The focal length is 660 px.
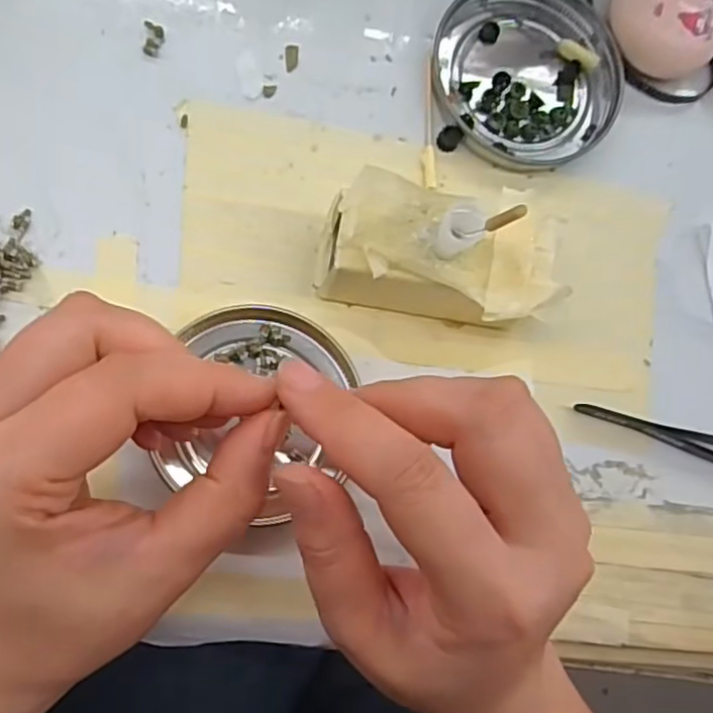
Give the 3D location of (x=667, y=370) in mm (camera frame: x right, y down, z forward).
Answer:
(127, 8, 287)

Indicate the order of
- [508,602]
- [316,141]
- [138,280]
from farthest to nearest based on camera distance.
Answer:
[316,141] > [138,280] > [508,602]

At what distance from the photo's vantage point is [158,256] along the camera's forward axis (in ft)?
0.842

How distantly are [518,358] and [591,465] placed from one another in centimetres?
5.2

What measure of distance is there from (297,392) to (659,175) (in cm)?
21.5

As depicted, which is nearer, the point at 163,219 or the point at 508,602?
the point at 508,602

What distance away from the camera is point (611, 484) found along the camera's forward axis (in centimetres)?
26.9

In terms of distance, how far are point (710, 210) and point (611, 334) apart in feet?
0.240

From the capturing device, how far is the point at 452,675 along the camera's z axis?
16.8 cm

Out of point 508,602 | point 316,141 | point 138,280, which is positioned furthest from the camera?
point 316,141

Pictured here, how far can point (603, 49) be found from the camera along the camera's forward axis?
313 millimetres

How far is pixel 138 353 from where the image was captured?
0.160 meters

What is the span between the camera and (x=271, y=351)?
0.818ft

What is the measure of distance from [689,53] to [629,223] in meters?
0.071

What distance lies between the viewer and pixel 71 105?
26.5 centimetres

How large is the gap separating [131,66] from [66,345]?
16.0 centimetres

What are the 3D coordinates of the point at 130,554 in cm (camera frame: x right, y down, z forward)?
(-5.9, 5.1, 16.1)

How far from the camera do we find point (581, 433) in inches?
10.62

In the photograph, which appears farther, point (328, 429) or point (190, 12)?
point (190, 12)

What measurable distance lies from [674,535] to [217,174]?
0.230 metres

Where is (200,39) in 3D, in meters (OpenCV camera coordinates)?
(-0.063, -0.122, 0.280)

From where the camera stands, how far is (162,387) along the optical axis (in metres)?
0.156

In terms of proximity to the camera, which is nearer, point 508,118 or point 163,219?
point 163,219
